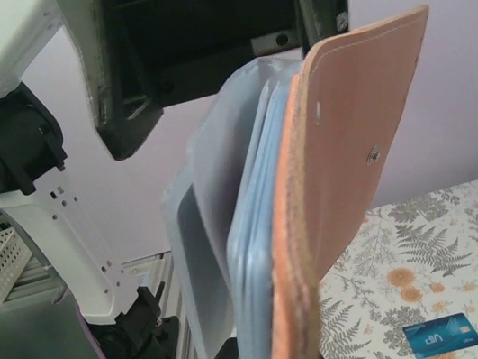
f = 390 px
With x growing to the right, is centre_x minus the blue card @ (440, 335)'s x greater than zero? no
Pushing the blue card @ (440, 335) rightward: does that bring it nearer the image centre? no
